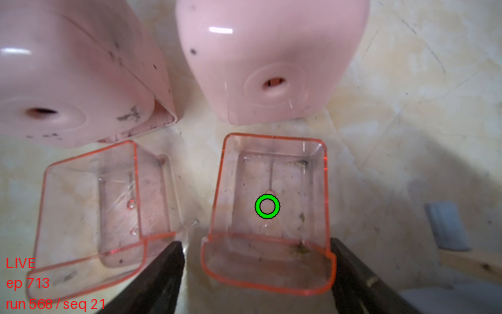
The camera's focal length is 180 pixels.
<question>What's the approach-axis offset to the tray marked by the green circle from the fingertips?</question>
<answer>22 millimeters</answer>
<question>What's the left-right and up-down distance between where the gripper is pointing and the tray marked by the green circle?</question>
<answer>8 millimeters right, 12 millimeters up</answer>
